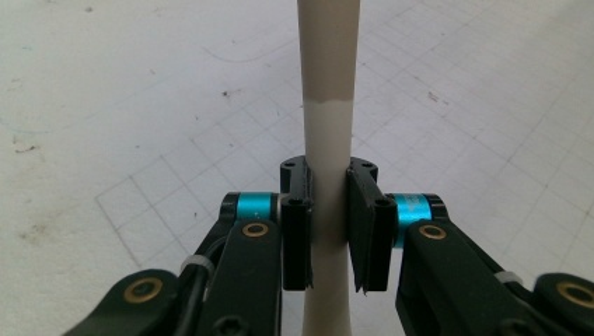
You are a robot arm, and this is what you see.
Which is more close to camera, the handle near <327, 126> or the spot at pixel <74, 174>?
the handle near <327, 126>
